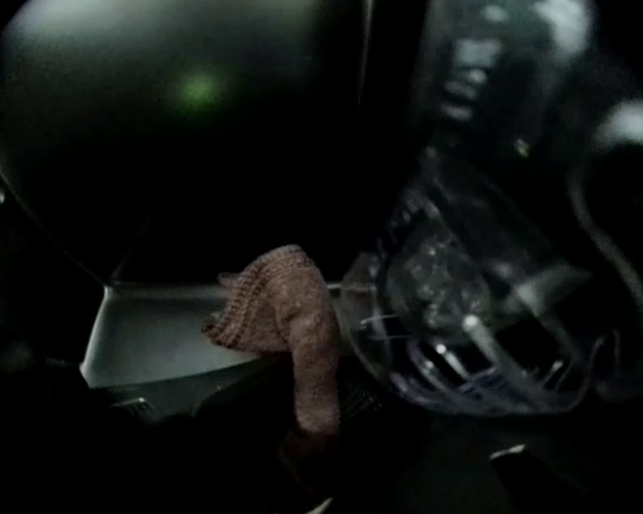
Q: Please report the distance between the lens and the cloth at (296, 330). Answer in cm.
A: The cloth at (296, 330) lies at roughly 9.3 centimeters from the camera.
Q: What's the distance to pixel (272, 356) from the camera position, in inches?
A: Pixel (272, 356) is at a depth of 3.9 inches.
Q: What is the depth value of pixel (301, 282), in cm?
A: Along the camera's viewing axis, pixel (301, 282) is 10.2 centimeters out.
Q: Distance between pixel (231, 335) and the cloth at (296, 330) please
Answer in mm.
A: A straight line from pixel (231, 335) to the cloth at (296, 330) would be 46 millimeters long.
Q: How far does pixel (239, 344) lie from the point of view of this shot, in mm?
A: The camera sees pixel (239, 344) at a depth of 99 millimeters.
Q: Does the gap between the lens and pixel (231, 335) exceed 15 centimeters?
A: no
